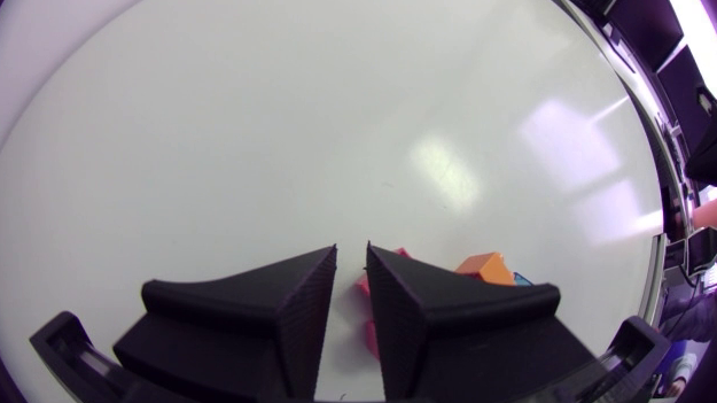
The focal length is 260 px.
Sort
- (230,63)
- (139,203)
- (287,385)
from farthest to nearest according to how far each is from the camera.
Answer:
(230,63)
(139,203)
(287,385)

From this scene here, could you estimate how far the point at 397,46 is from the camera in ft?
0.707

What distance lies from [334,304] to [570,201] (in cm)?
25.5

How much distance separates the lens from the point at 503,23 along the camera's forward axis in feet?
0.937

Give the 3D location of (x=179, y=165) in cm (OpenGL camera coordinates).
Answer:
(-12.5, 2.3, -15.0)

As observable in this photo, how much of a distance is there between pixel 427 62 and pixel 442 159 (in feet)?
0.337

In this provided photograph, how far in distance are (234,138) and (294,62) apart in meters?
0.083

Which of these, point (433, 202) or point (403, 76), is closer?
point (433, 202)

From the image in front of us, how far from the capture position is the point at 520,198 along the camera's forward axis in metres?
0.195

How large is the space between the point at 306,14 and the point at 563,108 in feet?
1.122

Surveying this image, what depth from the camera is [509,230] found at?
18.5 cm

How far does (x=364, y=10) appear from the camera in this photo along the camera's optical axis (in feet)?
0.738

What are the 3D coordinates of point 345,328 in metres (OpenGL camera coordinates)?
(-0.007, -0.078, -0.146)

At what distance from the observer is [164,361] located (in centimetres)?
3.6

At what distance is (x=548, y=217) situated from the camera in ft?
0.648

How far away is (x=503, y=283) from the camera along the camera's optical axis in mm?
138

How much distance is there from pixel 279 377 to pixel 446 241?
0.145 metres

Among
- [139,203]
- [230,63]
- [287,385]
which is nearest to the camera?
[287,385]

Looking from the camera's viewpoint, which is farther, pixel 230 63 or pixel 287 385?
pixel 230 63

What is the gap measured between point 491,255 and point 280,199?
13.5cm

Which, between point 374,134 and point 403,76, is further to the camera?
point 403,76

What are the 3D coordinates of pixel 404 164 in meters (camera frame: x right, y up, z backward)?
(0.033, 0.026, -0.181)

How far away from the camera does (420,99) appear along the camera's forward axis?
0.201 metres
